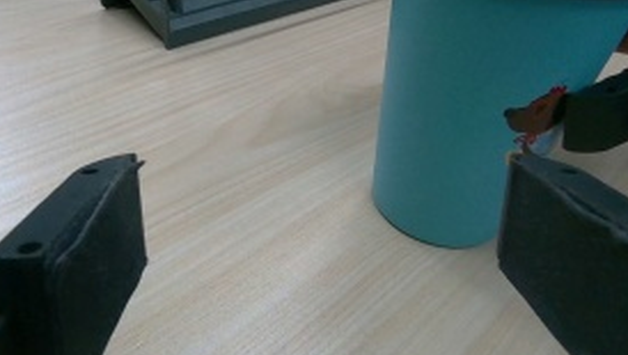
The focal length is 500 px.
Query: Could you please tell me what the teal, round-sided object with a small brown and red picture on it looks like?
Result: A cup or similar container
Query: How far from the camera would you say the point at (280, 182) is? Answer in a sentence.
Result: From where the picture was taken, the point at (280, 182) is about 23.6 cm away.
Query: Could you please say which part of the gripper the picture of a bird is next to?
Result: The bird picture is next to the dark gripper finger on the right.
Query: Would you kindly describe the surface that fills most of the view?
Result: It is a smooth, light-coloured surface with a pale wood grain.
